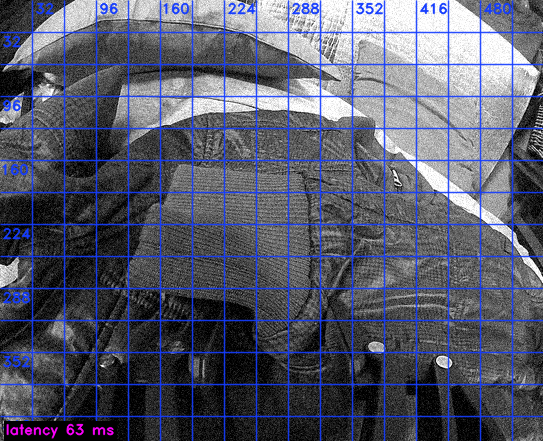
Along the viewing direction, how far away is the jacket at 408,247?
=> around 16.5 cm
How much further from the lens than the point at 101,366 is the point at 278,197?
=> around 9.7 cm
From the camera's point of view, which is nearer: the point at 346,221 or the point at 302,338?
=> the point at 302,338
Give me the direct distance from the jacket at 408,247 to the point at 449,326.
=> around 7.3 cm
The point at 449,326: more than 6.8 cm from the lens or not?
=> yes
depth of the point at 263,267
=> around 11.9 cm
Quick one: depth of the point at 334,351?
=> around 8.6 cm
